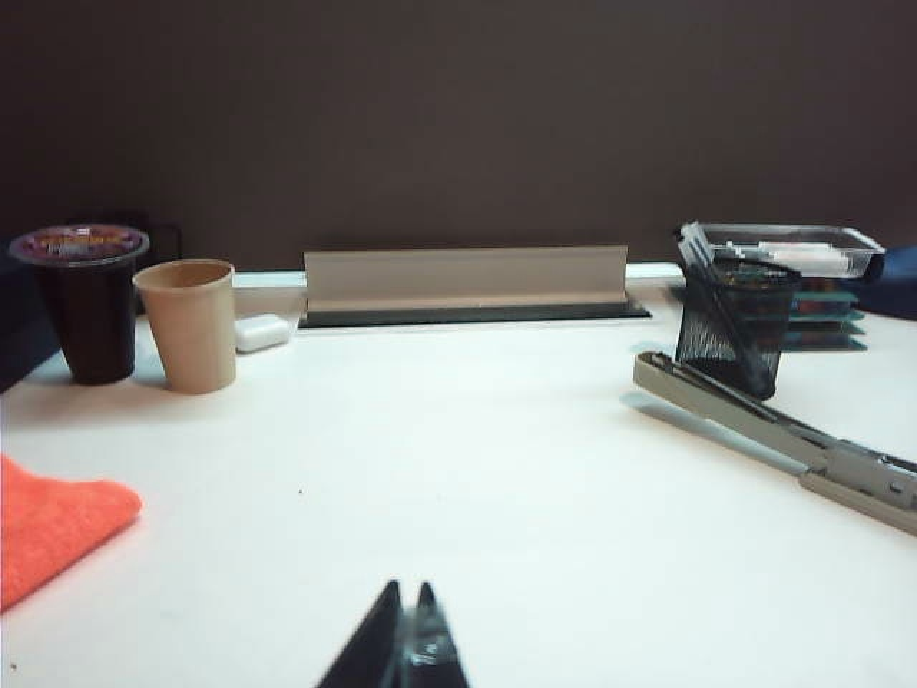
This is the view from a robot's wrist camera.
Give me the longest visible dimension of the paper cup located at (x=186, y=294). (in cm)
10.8
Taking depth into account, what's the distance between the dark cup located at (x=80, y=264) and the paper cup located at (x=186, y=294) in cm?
7.6
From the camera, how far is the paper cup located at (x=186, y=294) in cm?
47.8
